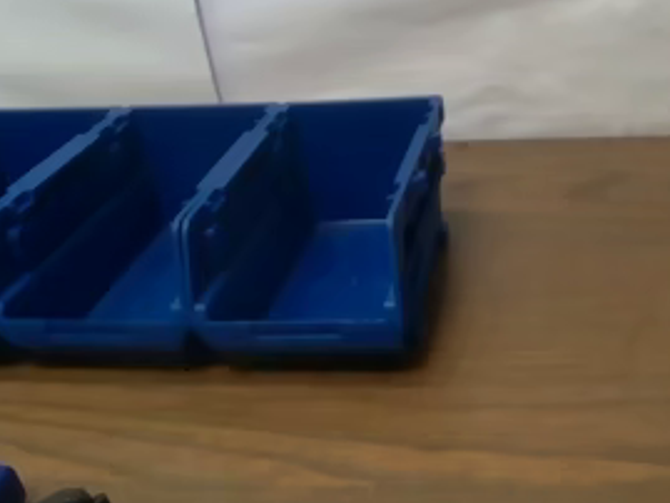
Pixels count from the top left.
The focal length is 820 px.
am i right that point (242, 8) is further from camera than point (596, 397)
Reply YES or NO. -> YES
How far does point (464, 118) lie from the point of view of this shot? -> 596 millimeters
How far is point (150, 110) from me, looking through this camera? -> 519 millimeters
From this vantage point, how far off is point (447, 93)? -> 588 millimeters
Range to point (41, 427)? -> 404 millimeters
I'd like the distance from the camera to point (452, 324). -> 417 millimeters
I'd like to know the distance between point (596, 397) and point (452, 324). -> 91 millimeters
